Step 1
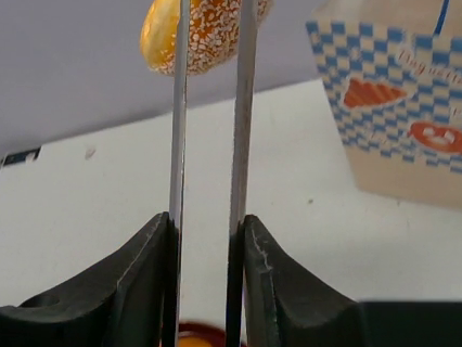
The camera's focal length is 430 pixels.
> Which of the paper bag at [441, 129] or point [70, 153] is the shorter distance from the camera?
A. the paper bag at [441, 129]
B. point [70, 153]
A
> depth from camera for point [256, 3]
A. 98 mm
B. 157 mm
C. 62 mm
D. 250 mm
B
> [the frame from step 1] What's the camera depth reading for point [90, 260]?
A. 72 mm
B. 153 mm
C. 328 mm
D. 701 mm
D
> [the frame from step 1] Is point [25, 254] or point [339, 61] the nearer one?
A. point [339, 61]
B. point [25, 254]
A
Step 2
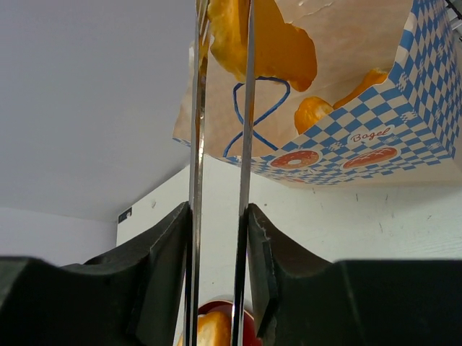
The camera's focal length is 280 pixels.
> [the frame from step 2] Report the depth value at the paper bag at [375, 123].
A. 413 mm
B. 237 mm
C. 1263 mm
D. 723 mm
B
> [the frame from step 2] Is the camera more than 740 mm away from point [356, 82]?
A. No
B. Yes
A
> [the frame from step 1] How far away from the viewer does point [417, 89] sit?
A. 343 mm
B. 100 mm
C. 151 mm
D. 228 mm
A
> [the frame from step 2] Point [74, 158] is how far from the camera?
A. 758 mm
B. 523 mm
A
